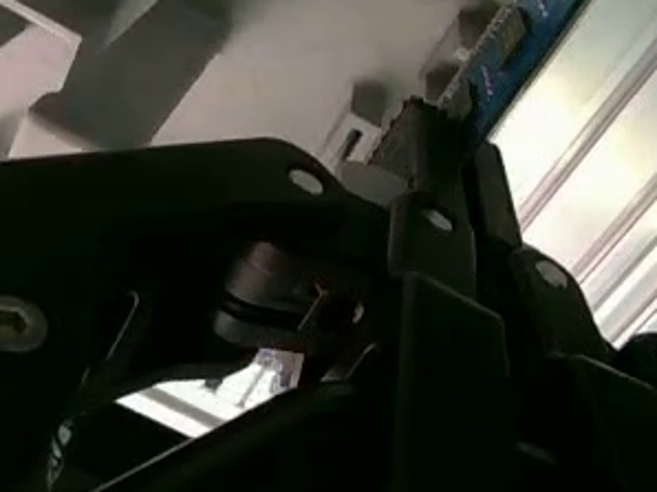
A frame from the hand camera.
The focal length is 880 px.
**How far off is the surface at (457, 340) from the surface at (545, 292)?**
approximately 3.5 cm

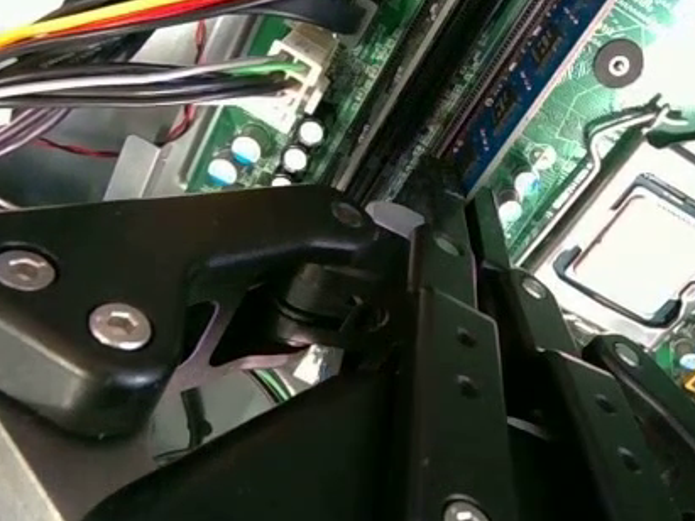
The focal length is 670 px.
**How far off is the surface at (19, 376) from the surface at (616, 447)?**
approximately 7.1 cm

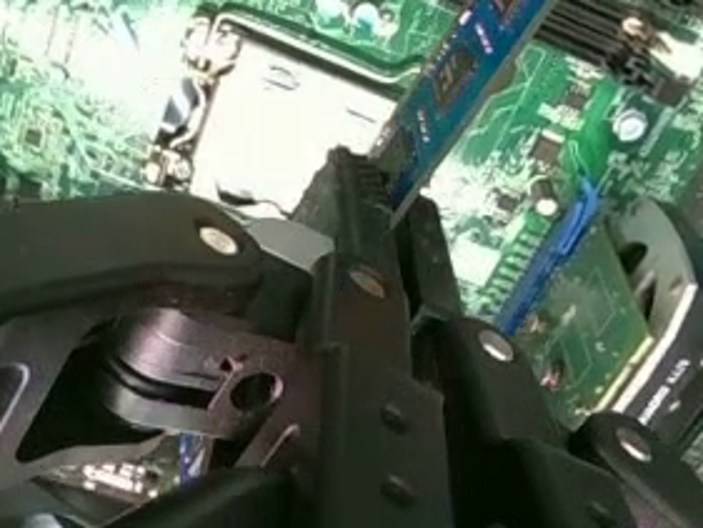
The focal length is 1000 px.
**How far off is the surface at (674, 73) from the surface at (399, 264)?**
approximately 12.3 cm

